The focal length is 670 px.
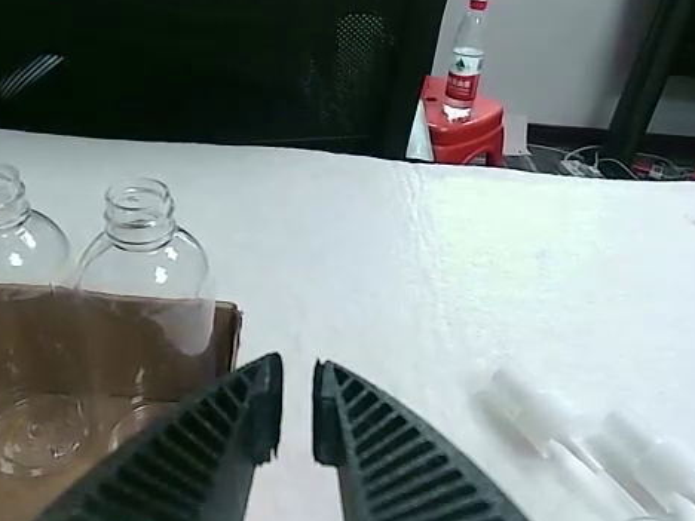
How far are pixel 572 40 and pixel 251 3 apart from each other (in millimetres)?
1526

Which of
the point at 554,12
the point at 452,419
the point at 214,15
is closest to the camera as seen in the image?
the point at 452,419

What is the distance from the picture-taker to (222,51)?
0.652 m

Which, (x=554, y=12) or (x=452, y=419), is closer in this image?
(x=452, y=419)

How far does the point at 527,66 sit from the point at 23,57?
5.235 feet

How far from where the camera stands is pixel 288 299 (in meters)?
0.403

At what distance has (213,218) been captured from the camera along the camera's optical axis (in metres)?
0.464

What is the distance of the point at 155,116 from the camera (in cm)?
69.5

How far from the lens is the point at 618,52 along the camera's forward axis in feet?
6.364

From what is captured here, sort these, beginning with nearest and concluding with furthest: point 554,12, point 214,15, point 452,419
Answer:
1. point 452,419
2. point 214,15
3. point 554,12

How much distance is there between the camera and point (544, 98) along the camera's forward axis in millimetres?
2023

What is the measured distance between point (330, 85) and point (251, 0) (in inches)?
4.37

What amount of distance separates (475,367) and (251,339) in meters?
0.125

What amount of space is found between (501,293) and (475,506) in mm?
355

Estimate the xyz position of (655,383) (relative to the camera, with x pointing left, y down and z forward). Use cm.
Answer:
(-16.9, 6.8, 38.3)

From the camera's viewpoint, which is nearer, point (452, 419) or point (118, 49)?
point (452, 419)

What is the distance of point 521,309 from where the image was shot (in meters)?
0.423

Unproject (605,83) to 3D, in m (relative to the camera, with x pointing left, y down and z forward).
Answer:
(-0.739, -0.509, 1.996)

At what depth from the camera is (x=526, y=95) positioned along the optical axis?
2020 mm

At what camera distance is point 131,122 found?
699 mm

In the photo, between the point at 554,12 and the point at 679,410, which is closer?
the point at 679,410

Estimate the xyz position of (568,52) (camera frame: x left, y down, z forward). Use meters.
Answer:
(-0.618, -0.585, 1.941)

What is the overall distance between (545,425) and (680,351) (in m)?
0.128
